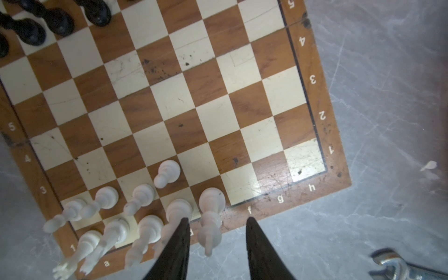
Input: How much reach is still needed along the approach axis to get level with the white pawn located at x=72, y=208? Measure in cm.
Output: Around 2.3 centimeters forward.
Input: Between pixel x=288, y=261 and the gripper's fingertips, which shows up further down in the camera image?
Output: In the camera image, pixel x=288, y=261 appears further down.
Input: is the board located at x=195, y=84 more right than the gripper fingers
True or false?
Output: false
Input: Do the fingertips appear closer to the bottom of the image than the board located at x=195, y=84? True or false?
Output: True.
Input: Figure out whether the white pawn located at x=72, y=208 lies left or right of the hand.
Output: My answer: left.
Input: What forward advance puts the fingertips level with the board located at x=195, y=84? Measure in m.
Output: The board located at x=195, y=84: 0.056 meters.
